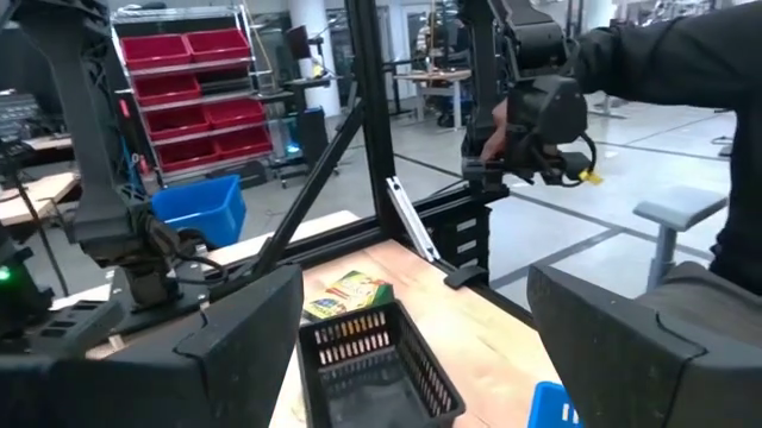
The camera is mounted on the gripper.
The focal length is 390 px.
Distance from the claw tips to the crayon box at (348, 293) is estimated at 381 mm.
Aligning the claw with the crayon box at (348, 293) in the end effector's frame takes 56 mm to the left and 196 mm down.
